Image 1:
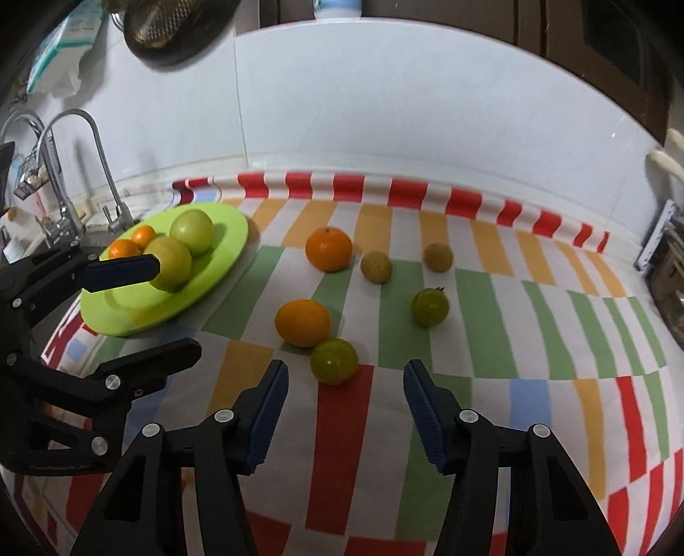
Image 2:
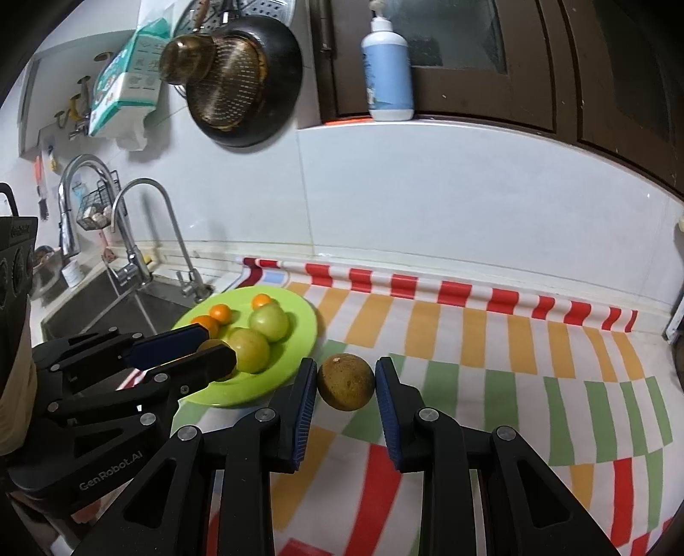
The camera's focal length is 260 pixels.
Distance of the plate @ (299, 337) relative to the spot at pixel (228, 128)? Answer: ~317 mm.
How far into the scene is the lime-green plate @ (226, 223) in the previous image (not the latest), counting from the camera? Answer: ~271 mm.
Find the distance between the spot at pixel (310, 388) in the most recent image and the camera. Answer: ~101 mm.
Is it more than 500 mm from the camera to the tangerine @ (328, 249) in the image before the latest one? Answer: No.
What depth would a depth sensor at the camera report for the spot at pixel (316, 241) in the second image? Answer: ~416 mm.
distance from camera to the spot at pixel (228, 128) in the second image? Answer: ~303 mm.
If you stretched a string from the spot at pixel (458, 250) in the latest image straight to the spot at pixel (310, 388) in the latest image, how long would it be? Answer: ~307 mm.
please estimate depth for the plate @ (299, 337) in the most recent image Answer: ~315 mm.
